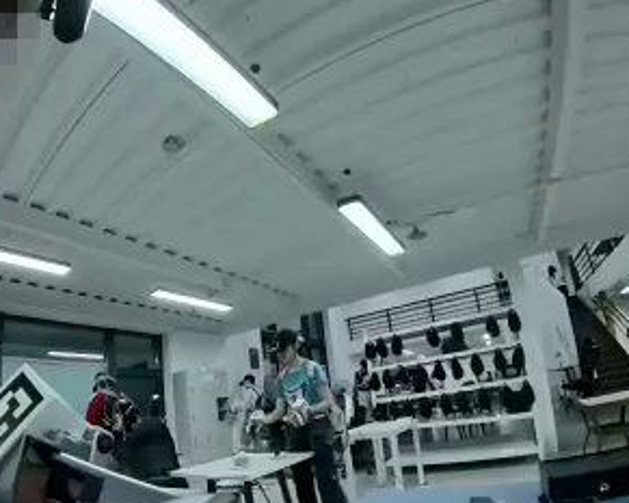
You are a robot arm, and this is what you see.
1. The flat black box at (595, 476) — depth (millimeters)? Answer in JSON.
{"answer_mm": 416}
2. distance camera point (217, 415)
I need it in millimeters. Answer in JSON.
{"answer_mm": 4151}
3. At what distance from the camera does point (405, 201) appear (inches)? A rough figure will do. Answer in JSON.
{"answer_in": 123}
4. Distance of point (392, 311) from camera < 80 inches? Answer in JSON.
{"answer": false}
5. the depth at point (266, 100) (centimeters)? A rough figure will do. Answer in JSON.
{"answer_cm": 158}
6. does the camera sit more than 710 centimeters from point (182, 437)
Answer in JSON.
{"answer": false}
